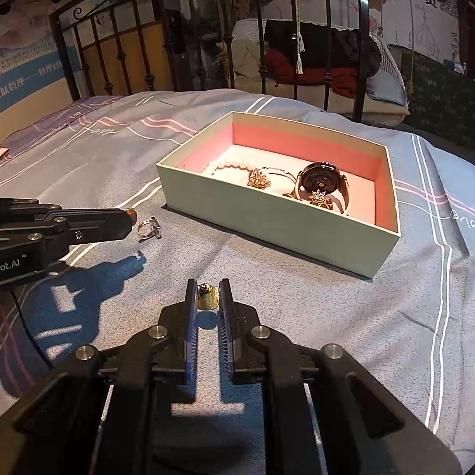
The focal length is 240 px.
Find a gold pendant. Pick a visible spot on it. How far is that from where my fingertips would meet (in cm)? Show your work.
Where the fingertips would meet: at (207, 290), depth ≈ 12.9 cm
Gold pendant: at (208, 299), depth ≈ 12.0 cm
Ahead = object depth − fingertip depth = 12.0 − 12.9 = -0.9 cm
Right of the fingertips ≈ 0.0 cm
Down from the fingertips ≈ 0.2 cm
Straight-line distance = √(ahead² + right² + down²) = √((-0.9)² + 0.0² + 0.2²) = 0.9 cm
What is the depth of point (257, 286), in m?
0.157
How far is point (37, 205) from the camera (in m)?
0.132
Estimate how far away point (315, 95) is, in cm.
102.1
